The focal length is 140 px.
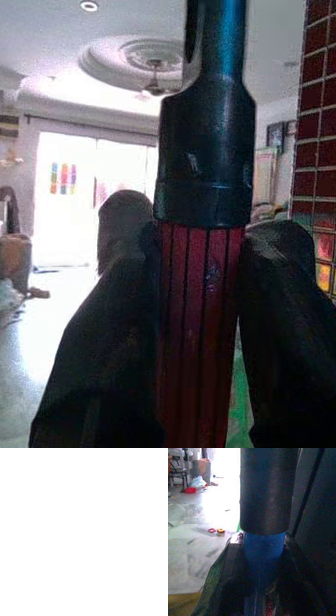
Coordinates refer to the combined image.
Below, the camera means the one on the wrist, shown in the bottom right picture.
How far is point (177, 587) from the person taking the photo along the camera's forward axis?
88.9 cm

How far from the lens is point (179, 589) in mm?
885

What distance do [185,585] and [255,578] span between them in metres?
1.002

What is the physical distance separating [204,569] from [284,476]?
1093 mm

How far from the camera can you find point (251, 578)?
2.92 inches

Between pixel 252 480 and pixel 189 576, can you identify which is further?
pixel 189 576

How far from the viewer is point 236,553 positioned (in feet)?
0.227

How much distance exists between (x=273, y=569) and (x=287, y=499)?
3.5cm

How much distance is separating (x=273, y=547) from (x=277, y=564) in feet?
0.035

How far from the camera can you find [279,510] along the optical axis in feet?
0.202

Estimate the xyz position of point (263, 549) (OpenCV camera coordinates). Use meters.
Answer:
(0.005, 0.008, 0.066)

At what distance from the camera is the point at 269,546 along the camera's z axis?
0.065 meters

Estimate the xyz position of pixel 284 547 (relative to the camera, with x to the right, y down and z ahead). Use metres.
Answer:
(0.017, 0.008, 0.076)

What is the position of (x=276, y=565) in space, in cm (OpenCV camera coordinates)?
(1.2, 1.6, 7.1)

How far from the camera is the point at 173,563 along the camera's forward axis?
3.452 ft

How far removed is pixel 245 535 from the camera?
67mm

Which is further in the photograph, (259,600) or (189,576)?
(189,576)

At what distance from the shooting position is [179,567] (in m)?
1.029
